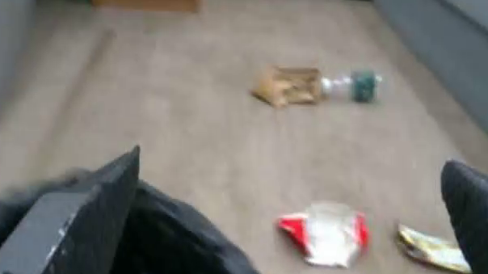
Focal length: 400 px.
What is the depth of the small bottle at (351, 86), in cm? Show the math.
Physical size ≈ 15.5 cm
Edge pixels: (322, 86), (378, 86)
Size in pixels = 378 - 322 = 56 px
Depth = focal length * physical size / size in pixels = 400 * 15.5 / 56 = 110.7 cm
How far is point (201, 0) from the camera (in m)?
1.66
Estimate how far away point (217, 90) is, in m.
1.09
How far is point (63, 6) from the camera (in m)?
1.44
